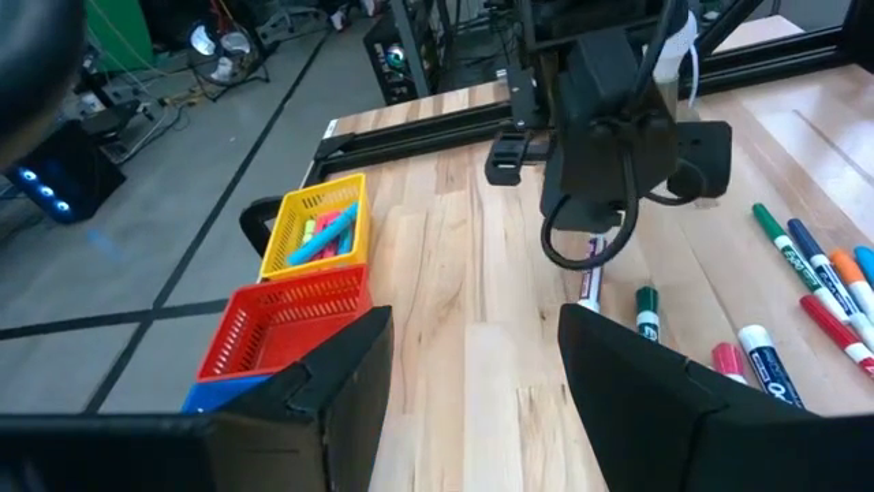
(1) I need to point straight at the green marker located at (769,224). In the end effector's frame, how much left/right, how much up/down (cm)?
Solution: Right: 28.9 cm and down: 5.9 cm
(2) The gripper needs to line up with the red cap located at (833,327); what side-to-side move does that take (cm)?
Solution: Right: 27.9 cm
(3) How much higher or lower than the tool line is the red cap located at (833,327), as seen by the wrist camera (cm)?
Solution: Down: 10.8 cm
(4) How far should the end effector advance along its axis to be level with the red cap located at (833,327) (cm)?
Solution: Approx. 18.8 cm
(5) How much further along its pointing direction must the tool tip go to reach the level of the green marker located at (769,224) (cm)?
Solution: Approx. 28.7 cm
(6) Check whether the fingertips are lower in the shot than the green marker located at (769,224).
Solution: Yes
